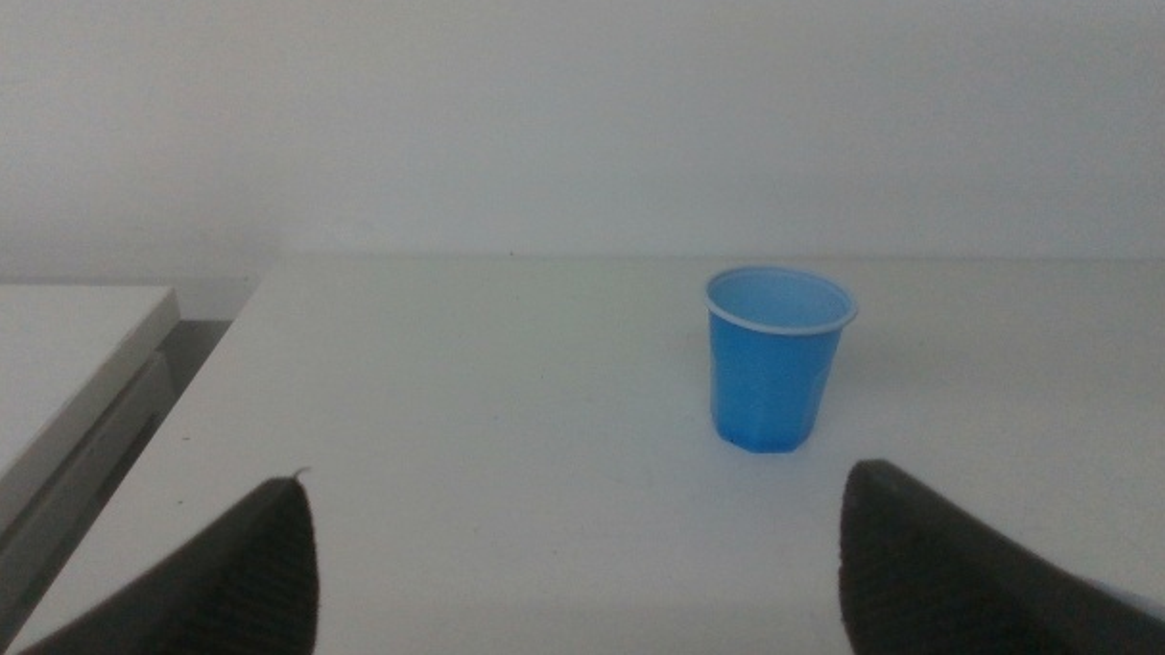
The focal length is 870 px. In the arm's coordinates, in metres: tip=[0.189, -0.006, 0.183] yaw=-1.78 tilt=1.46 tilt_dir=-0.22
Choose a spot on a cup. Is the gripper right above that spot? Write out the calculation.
Cup: pixel (778, 356)
Going straight down, the gripper lands: below the picture
Gap right in the picture ≈ 0.102 m
Gap up in the picture ≈ 0.246 m
Picture right, in the arm's axes = (cos(yaw), sin(yaw)) = (cos(-1.78), sin(-1.78)) = (-0.208, -0.978)
Picture up, in the arm's axes = (-sin(yaw), cos(yaw)) = (0.978, -0.208)
Move = gap right × picture right + gap up × picture up = 0.102 × (-0.208, -0.978) + 0.246 × (0.978, -0.208) = (0.219, -0.151) m
New position = tip + move = (0.189, -0.006) + (0.219, -0.151) = (0.408, -0.157) m
Length of the move = √(0.219² + (-0.151)²) = 0.266 m
Lined up (within 0.02 m)? 0.266 ≥ 0.02, so no
